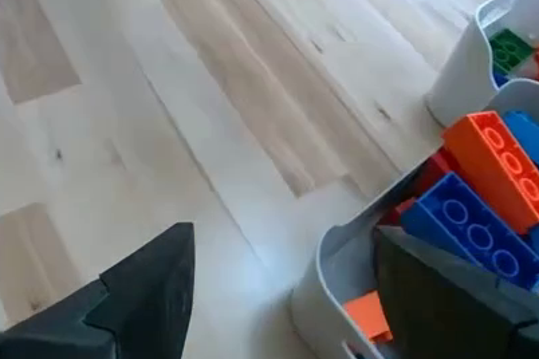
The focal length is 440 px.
If the two objects were slid sideways until they lined up along the camera's line of sight, which would be blocked from view, the orange block located at <500, 172> or the green block located at <512, 50>?
the green block
If a radar at the camera scanned the scene, which of the orange block located at <500, 172> or the green block located at <512, 50> would give the longer echo delay?
the green block
Which of the green block located at <512, 50> or the orange block located at <500, 172> sits with a smaller gap to the image's upper border?
the green block
